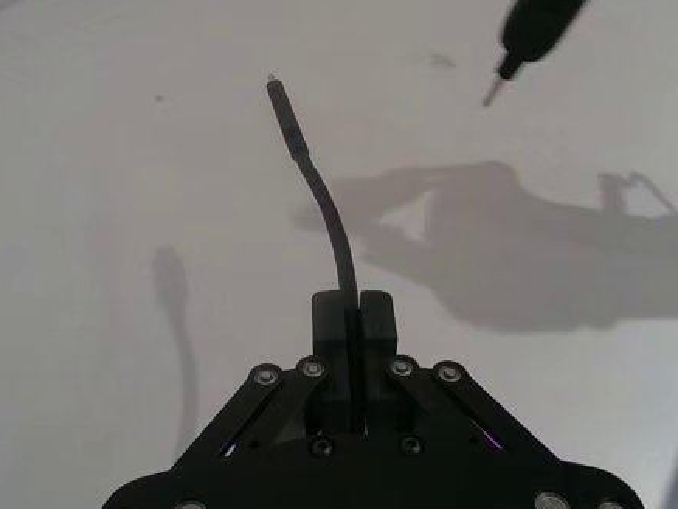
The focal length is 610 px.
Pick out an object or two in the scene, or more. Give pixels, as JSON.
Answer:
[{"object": "data cable", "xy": [343, 250]}]

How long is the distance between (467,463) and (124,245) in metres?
0.266

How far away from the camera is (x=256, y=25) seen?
53.0 centimetres

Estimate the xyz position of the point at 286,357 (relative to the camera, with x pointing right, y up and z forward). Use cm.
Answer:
(-2.5, -4.9, 28.6)

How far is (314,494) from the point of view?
0.100 meters

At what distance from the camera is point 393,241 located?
35.0 centimetres

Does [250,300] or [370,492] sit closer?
[370,492]

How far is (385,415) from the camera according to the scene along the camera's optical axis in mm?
145

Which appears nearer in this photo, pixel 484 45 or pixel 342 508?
pixel 342 508

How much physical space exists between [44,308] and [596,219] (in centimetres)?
32.2

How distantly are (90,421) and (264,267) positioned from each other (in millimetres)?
114

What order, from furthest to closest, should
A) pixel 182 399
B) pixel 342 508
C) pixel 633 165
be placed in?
pixel 633 165 → pixel 182 399 → pixel 342 508

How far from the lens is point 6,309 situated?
300mm

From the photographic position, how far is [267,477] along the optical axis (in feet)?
0.340

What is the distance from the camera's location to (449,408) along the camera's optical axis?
136mm

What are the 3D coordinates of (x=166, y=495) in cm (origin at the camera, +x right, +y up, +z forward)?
(-2.9, -4.0, 9.9)

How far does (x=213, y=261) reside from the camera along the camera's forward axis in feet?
1.070

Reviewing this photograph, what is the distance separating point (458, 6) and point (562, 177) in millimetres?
231
